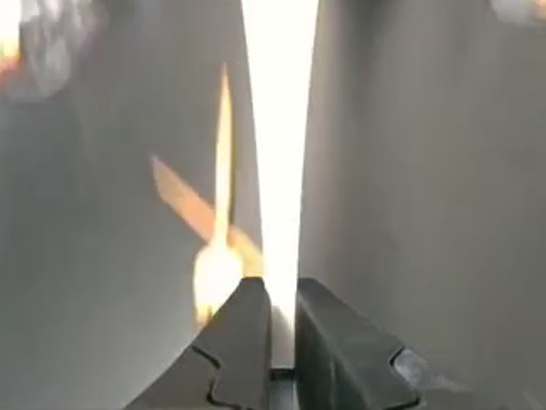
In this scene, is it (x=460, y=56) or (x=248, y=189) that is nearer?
(x=248, y=189)

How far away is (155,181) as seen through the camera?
354 mm

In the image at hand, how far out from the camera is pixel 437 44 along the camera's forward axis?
409mm

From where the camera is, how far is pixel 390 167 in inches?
13.65

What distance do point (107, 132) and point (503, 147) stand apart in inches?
10.39

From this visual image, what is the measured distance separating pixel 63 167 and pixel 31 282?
0.088m

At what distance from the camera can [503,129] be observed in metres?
0.359

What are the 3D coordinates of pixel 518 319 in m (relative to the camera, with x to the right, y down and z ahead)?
(0.123, 0.058, 0.285)

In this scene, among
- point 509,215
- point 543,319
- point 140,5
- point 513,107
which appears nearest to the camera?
point 543,319

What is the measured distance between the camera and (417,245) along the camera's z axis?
0.313 meters

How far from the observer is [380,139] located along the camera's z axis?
14.19 inches

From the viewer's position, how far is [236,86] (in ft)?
1.310

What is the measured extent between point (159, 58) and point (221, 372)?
392mm

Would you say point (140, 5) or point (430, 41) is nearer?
point (430, 41)

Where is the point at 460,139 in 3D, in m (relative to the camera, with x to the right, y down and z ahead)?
(0.118, -0.042, 0.356)

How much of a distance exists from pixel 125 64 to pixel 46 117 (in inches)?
2.93

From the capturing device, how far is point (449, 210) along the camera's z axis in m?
0.325

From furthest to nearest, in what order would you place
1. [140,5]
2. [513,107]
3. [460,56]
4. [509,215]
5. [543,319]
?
[140,5] > [460,56] > [513,107] > [509,215] > [543,319]

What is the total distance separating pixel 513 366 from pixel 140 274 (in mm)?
202

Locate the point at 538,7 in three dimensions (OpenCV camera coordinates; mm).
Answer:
(198, -148, 424)

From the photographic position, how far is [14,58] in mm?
437

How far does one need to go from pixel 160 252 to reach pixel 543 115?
0.258 meters
